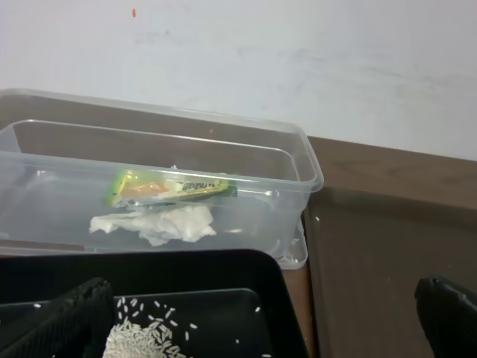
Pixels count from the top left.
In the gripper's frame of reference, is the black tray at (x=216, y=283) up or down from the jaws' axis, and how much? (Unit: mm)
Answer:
down: 135
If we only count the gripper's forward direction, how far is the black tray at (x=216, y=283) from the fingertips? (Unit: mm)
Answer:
144
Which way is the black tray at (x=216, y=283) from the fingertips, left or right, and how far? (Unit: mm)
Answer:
left: 42
